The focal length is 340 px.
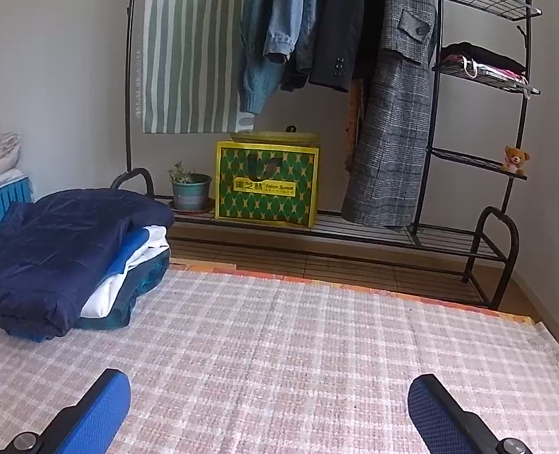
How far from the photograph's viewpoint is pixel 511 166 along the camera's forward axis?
88.0cm

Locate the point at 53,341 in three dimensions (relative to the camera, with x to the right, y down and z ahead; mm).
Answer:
(-338, 163, 388)

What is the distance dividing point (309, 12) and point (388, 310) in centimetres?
78.0

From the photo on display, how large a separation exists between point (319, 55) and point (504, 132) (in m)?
0.996

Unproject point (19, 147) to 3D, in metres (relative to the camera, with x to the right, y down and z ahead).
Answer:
(-1.526, -0.530, 1.480)

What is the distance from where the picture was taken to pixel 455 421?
0.213 feet

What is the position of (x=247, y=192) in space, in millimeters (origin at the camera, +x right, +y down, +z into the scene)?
(-98, -108, 1030)

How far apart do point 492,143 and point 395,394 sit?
133.1 centimetres

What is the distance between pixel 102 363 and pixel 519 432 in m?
0.554

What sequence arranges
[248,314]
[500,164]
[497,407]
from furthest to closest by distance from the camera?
[500,164]
[248,314]
[497,407]

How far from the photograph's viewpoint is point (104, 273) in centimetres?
43.4

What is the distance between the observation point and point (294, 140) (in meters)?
1.077

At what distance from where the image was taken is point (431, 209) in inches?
53.83

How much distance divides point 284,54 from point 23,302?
76.5 centimetres

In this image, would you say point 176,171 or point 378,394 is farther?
point 176,171

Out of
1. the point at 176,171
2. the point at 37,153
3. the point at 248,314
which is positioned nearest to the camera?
the point at 248,314

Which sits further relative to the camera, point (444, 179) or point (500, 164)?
point (444, 179)

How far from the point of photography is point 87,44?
4.281 feet

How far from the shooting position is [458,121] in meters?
1.221

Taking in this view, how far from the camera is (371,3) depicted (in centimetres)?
76.8

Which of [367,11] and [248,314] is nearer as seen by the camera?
[248,314]

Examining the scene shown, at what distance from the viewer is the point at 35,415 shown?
26.3 centimetres

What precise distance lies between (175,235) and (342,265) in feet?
2.351
